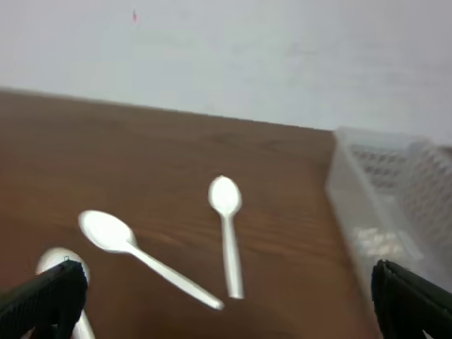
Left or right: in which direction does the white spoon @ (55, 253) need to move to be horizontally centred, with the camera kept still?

right

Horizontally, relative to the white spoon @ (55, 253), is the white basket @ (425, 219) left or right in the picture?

right

